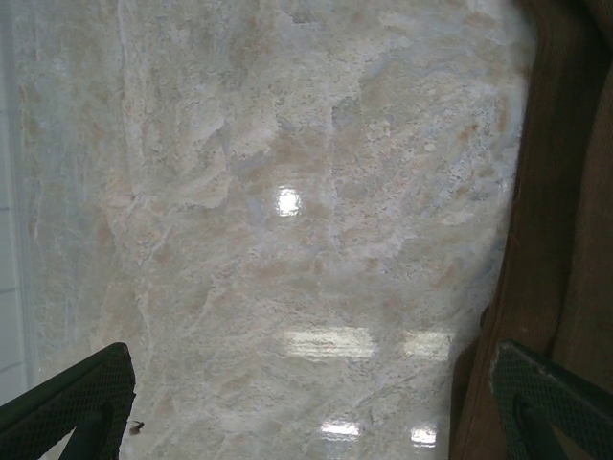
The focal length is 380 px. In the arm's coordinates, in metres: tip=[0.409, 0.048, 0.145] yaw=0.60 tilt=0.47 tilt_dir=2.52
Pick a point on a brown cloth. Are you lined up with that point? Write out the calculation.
Brown cloth: pixel (552, 304)
Where the gripper would land: (349, 279)
Offset right in the picture ~ 0.112 m
Offset up in the picture ~ -0.011 m
Picture right, in the arm's axes = (cos(yaw), sin(yaw)) = (cos(0.60), sin(0.60)) = (0.825, 0.565)
Picture up, in the arm's axes = (-sin(yaw), cos(yaw)) = (-0.565, 0.825)
Move = offset right * picture right + offset up * picture up = 0.112 * (0.825, 0.565) + (-0.011) * (-0.565, 0.825) = (0.099, 0.054) m
Goal = tip + move = (0.409, 0.048) + (0.099, 0.054) = (0.508, 0.102) m
Length of the move = sqrt(0.099**2 + 0.054**2) = 0.113 m
Lined up (within 0.02 m)? 0.113 >= 0.02, so no
